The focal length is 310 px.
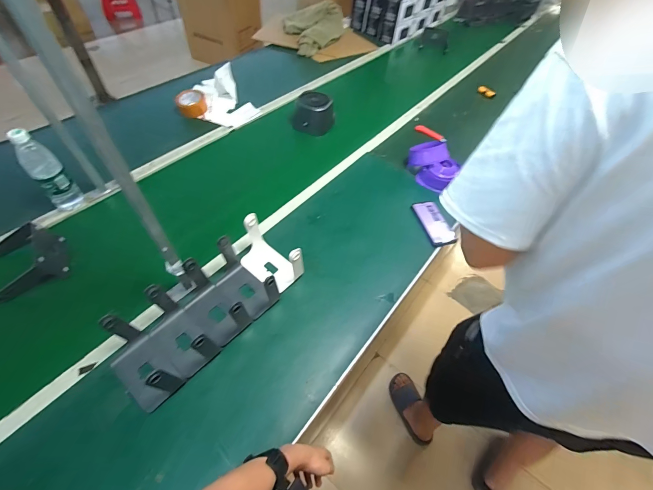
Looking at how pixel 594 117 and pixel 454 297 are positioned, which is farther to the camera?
pixel 454 297

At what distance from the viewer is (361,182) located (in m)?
1.02

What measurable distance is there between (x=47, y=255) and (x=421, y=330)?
139.6cm

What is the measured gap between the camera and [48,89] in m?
0.78

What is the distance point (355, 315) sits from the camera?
0.75 m

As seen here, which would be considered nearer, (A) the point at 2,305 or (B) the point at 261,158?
(A) the point at 2,305

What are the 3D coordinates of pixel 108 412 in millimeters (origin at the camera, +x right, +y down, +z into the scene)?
(-419, 322, 597)

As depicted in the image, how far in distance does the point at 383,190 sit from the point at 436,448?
41.25 inches

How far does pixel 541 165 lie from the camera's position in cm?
33.5

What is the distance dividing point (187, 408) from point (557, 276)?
0.66m

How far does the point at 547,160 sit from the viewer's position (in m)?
0.33

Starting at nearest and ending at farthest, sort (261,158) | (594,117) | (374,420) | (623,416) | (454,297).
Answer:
(594,117) → (623,416) → (261,158) → (374,420) → (454,297)

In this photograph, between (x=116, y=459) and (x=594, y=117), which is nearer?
(x=594, y=117)

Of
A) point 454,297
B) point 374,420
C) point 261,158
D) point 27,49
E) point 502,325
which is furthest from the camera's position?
point 454,297

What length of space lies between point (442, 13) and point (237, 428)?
105.40 inches

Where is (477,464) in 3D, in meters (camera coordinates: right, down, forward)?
(0.570, 0.827, 1.170)

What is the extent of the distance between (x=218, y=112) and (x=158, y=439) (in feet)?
3.63

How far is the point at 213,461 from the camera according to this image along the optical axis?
1.830ft

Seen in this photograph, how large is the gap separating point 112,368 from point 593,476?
1852mm

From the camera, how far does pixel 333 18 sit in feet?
5.61

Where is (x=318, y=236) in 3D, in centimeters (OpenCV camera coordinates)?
(-2.4, -2.4, 88.9)

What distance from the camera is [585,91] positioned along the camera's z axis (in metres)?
0.29

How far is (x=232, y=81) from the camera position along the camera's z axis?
4.167ft
